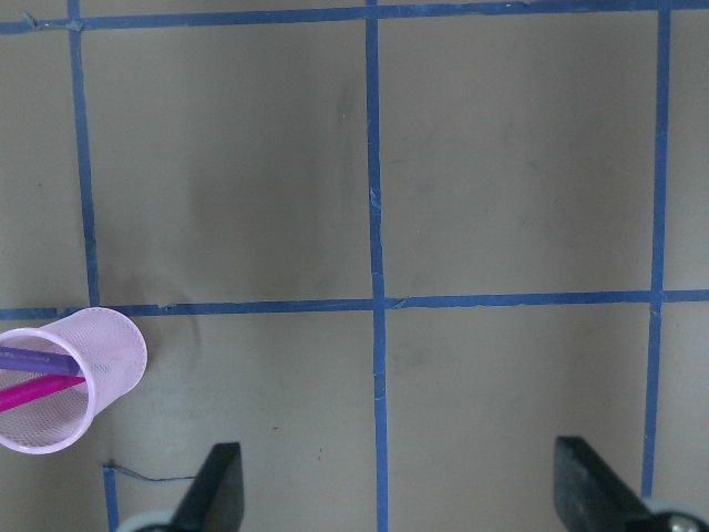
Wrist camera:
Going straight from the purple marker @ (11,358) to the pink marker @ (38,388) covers 31 millimetres.
